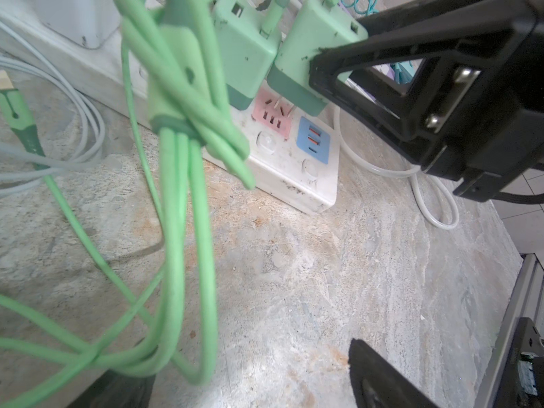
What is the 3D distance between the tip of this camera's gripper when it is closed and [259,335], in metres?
0.07

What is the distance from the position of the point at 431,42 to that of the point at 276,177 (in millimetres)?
105

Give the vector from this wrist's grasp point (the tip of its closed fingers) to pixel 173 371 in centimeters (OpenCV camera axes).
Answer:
(-4.7, 3.3, 3.0)

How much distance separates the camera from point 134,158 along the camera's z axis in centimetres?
14.8

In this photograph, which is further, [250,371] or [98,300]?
[250,371]

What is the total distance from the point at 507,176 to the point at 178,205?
0.470ft

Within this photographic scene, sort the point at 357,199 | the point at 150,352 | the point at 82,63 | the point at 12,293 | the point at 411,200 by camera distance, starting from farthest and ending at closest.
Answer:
the point at 411,200, the point at 357,199, the point at 82,63, the point at 12,293, the point at 150,352

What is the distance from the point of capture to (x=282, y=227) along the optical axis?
0.20 meters

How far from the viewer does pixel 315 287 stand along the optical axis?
7.64 inches

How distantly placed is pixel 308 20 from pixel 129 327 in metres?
0.18

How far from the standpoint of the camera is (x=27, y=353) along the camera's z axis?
9.2 cm

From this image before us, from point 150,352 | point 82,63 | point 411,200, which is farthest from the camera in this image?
point 411,200

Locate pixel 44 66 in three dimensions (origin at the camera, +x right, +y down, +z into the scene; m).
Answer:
(-0.134, -0.076, 0.127)

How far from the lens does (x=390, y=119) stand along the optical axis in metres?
0.14

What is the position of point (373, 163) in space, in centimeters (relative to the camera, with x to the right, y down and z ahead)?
(12.9, -4.8, 31.0)

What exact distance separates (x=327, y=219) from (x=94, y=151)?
0.641 ft

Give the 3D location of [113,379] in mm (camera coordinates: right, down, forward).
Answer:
(-47, 48, 61)

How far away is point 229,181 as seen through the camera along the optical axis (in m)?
0.18

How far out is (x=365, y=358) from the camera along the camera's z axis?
81 millimetres

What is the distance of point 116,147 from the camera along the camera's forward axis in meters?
0.14

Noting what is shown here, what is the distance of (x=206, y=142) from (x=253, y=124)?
0.12 meters

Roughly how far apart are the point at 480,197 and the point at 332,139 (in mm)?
122

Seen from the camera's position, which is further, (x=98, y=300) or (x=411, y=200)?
(x=411, y=200)

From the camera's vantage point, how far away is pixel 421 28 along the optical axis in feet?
0.36

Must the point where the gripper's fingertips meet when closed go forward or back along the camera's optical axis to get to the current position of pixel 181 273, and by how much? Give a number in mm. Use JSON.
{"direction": "back", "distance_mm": 37}

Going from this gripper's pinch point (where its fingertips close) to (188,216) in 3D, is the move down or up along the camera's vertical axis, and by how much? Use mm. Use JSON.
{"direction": "up", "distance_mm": 47}

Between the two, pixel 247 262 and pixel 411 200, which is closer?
pixel 247 262
